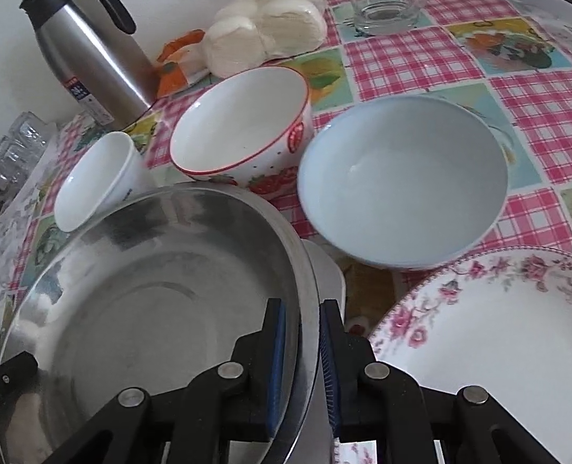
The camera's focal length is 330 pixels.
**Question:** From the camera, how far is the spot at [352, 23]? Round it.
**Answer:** The spot at [352, 23] is at a depth of 35 cm.

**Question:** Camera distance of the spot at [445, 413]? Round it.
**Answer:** From the lens, the spot at [445, 413] is about 6 cm away.

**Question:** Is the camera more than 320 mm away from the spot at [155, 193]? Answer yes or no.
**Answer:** No

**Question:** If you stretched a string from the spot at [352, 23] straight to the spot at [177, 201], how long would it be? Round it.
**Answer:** Taking depth into account, the spot at [352, 23] and the spot at [177, 201] are 33 cm apart.

